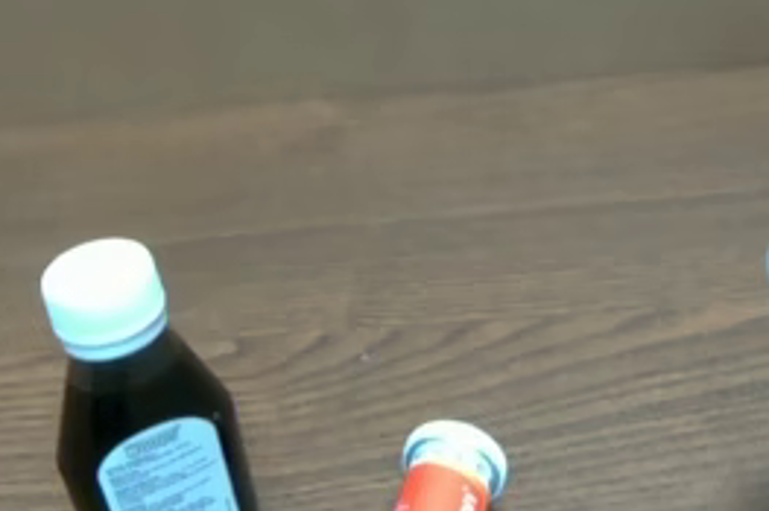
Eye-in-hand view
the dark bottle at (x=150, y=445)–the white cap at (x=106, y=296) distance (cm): 4.6
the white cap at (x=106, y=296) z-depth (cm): 25.2
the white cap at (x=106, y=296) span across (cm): 2.9
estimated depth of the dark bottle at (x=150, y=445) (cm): 26.7
